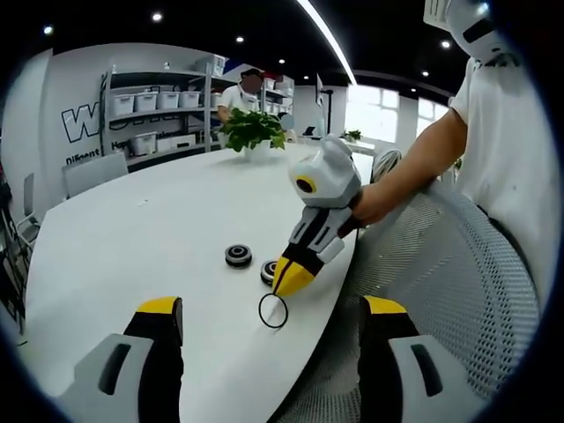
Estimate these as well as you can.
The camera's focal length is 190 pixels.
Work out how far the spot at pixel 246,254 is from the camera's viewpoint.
28.4 cm.
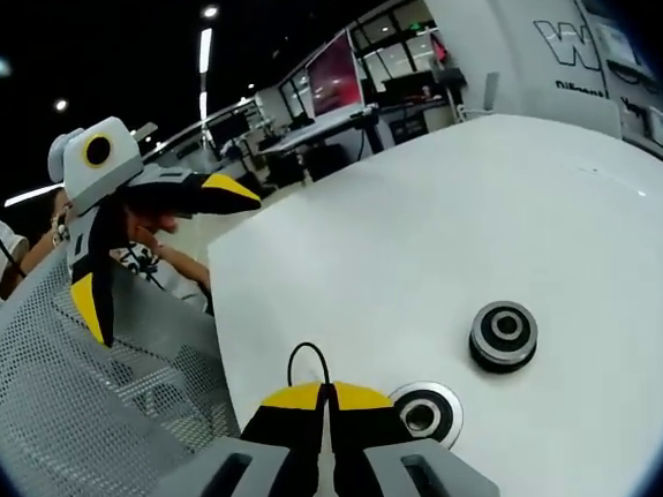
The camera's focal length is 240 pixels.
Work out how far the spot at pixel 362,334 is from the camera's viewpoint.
16.1 cm.
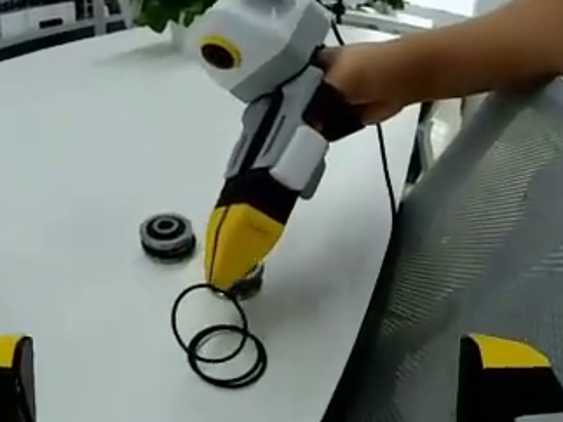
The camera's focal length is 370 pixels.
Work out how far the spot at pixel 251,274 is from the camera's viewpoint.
24.3 cm.
